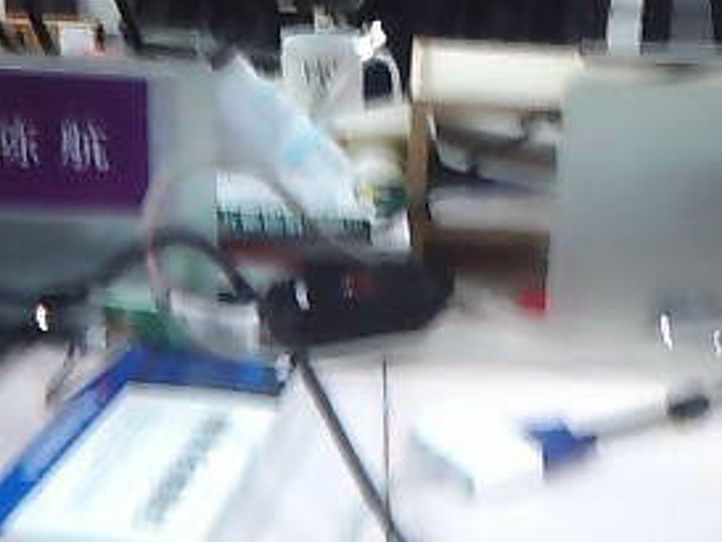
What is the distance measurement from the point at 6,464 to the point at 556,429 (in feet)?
0.845

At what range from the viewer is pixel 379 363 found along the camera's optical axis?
664mm

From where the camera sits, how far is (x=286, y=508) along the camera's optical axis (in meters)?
0.523

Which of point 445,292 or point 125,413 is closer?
point 125,413

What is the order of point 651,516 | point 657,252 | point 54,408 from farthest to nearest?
1. point 657,252
2. point 54,408
3. point 651,516

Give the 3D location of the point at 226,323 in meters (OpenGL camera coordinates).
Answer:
(-0.073, -0.029, -0.657)

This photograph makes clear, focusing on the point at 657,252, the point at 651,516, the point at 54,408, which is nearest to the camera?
the point at 651,516

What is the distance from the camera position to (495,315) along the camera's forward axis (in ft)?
2.404

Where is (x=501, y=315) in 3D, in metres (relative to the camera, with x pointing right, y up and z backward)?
(0.086, -0.028, -0.733)

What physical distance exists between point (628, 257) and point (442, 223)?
128 mm

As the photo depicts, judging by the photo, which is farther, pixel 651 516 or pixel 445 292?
pixel 445 292

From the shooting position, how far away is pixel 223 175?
0.759m

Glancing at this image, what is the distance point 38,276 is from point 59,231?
1.19 inches

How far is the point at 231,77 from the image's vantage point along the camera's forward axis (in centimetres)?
78.3

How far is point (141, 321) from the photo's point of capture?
657mm

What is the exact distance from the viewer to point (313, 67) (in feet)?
3.491

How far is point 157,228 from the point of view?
691 mm

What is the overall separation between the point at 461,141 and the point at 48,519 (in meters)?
0.380

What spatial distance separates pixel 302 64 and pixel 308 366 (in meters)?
0.509

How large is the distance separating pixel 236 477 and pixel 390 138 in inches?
15.94

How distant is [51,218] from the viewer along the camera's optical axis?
0.684 m

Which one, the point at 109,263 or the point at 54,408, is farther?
the point at 109,263

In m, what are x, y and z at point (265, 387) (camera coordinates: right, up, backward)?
(-0.046, -0.056, -0.585)
